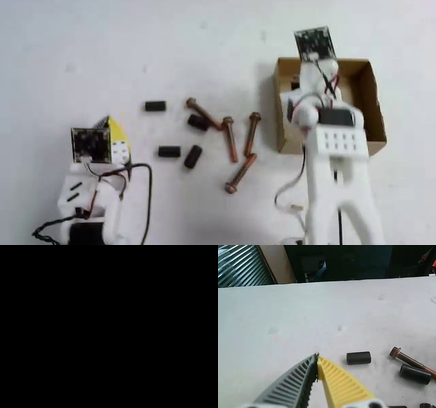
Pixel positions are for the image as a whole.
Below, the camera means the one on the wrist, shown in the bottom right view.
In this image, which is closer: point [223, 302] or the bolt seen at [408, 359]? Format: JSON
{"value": "bolt seen at [408, 359]"}
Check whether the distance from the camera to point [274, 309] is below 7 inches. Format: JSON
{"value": false}
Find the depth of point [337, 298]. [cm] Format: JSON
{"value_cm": 39.6}
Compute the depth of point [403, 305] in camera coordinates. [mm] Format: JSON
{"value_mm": 337}
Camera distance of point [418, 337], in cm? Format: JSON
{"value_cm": 27.2}
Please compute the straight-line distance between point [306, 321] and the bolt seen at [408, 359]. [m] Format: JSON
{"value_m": 0.213}
